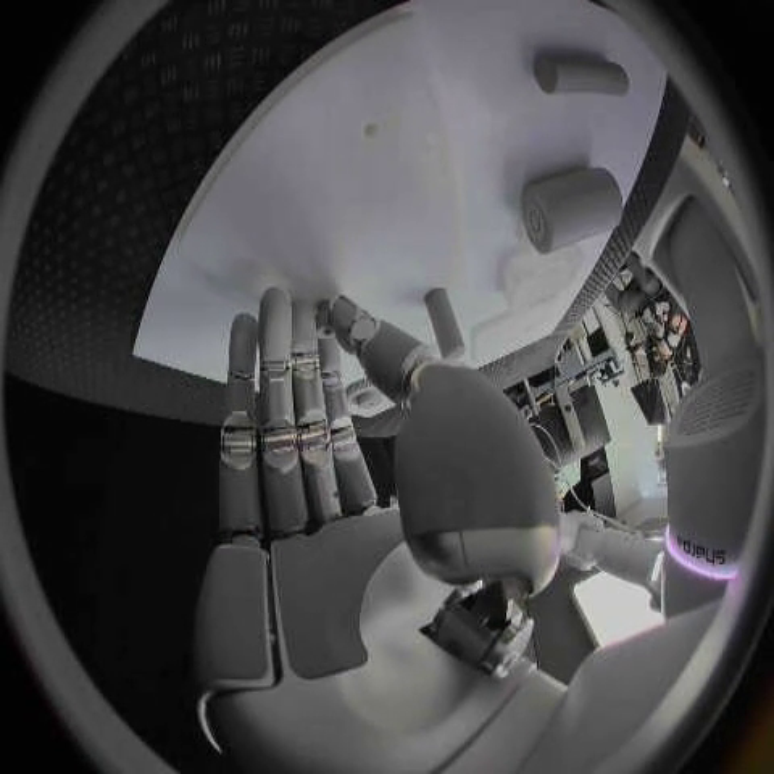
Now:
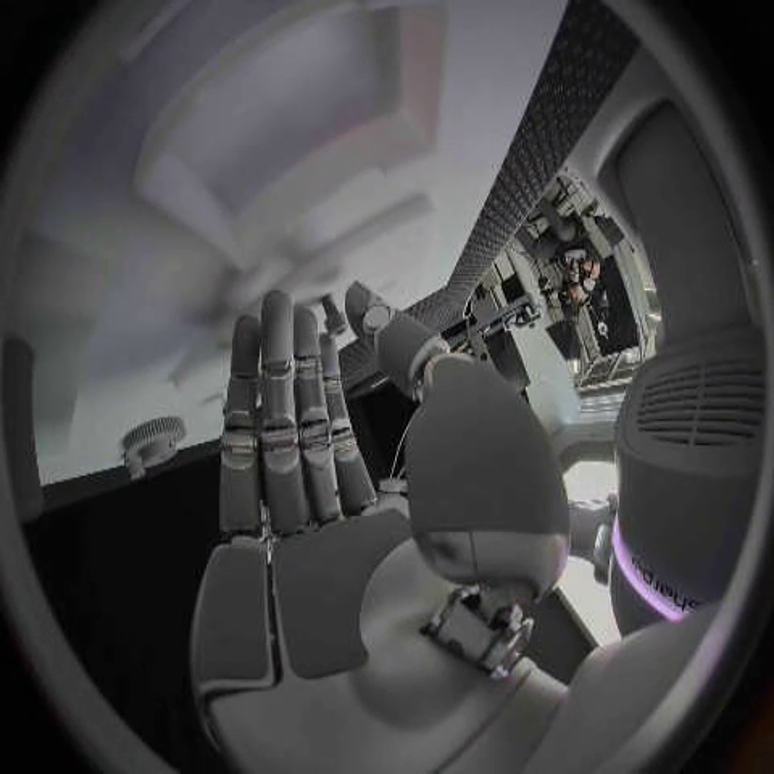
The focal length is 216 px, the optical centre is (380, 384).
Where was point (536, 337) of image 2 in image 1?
[620, 396]
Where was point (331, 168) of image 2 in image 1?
[534, 284]
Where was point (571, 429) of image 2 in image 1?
[649, 502]
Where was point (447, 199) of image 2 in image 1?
[564, 291]
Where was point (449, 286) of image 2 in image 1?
[549, 335]
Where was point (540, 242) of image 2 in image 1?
[626, 295]
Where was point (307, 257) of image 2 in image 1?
[510, 312]
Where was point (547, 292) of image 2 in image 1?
[633, 349]
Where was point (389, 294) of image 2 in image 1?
[524, 335]
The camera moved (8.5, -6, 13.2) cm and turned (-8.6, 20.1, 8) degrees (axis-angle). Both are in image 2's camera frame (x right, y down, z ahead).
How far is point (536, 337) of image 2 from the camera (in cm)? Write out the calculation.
In image 1: (620, 396)
Lens distortion: too large to triangulate
Depth: about 295.6 cm
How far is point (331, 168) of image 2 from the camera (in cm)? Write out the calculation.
In image 1: (534, 284)
Lens distortion: too large to triangulate
Depth: about 5.8 cm
